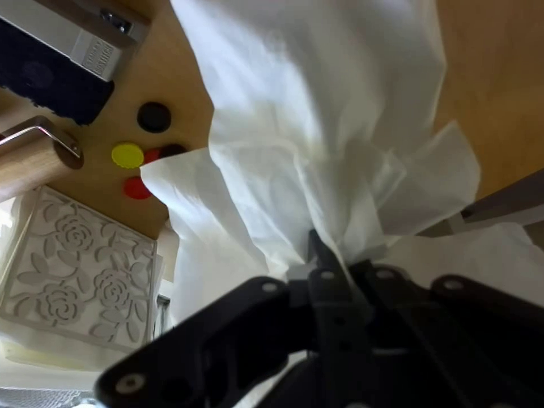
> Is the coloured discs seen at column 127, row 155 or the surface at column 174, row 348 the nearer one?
The surface at column 174, row 348.
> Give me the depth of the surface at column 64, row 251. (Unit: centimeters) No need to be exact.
42 centimeters.
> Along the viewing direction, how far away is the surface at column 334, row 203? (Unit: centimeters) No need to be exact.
15 centimeters.
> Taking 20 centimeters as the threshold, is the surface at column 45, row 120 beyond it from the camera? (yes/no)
Yes.
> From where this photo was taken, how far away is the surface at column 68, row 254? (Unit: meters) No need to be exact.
0.42 meters.
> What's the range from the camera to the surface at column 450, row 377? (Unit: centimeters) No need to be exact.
8 centimeters.
